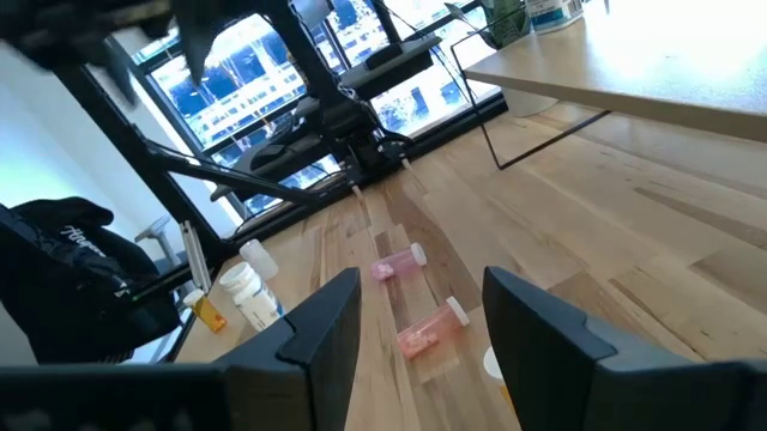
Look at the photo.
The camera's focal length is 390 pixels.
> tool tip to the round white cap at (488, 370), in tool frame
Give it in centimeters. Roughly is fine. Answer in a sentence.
Using the gripper's own axes, the move from the fingertips to the round white cap at (488, 370) is 6 cm right, 14 cm down and 12 cm forward.
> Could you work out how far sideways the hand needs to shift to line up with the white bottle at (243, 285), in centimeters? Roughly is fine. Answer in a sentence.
To line the gripper up with the white bottle at (243, 285), it needs to move 18 cm left.
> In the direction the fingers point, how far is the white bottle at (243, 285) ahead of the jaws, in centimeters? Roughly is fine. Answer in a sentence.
The fingertips would draw even with the white bottle at (243, 285) after a forward move of 29 cm.
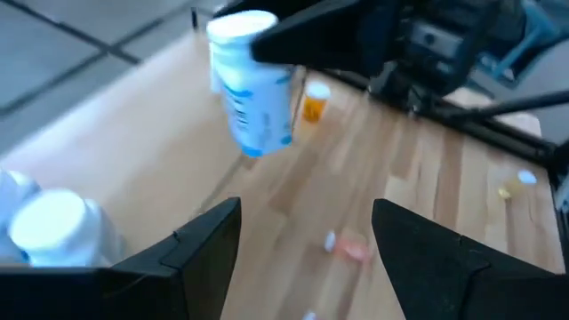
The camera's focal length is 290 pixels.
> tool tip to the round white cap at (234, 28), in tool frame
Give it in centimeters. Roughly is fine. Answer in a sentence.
Using the gripper's own axes, the move from the fingertips to the round white cap at (234, 28) is 4 cm left, 7 cm up and 7 cm forward.
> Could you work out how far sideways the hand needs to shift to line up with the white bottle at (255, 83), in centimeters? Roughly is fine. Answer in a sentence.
To line the gripper up with the white bottle at (255, 83), it needs to move 3 cm left.
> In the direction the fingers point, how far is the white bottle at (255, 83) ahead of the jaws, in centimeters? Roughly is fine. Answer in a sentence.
The fingertips would draw even with the white bottle at (255, 83) after a forward move of 7 cm.
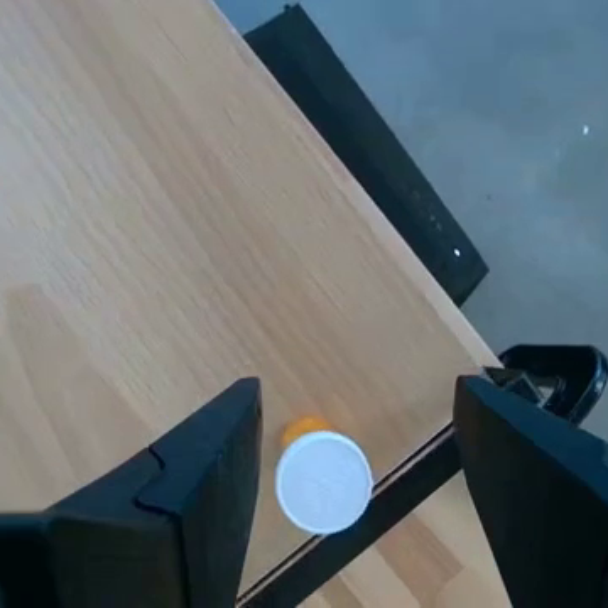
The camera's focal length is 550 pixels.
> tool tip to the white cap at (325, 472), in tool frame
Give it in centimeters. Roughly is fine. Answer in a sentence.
Using the gripper's own axes, the move from the fingertips to the white cap at (325, 472) is 1 cm left, 4 cm down and 3 cm forward.
